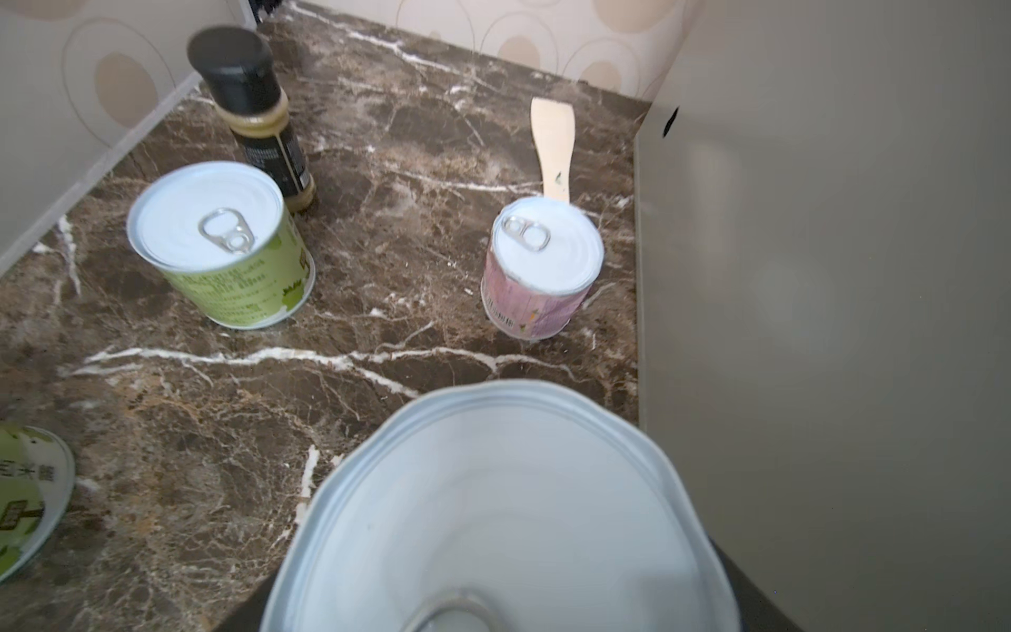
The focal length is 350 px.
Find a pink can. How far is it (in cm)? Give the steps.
Pixel: (541, 267)
Opposite edges: (486, 254), (592, 284)
Size in the image = sqrt((592 - 486)^2 + (284 - 254)^2) = 110 px
Physical size: about 6.9 cm
Depth = focal length * physical size / size in the image = 350 * 6.9 / 110 = 22.0 cm
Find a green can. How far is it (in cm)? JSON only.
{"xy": [219, 241], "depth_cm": 19.3}
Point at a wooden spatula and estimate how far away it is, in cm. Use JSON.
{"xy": [552, 148], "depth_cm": 36.9}
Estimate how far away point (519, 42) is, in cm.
45.3
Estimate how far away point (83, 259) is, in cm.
23.8
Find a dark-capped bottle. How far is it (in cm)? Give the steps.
Pixel: (257, 109)
Opposite edges: (231, 132), (287, 100)
Size in the image = sqrt((287 - 231)^2 + (132 - 100)^2) = 64 px
Physical size: about 3.8 cm
Depth = focal length * physical size / size in the image = 350 * 3.8 / 64 = 20.8 cm
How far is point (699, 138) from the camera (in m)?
0.255
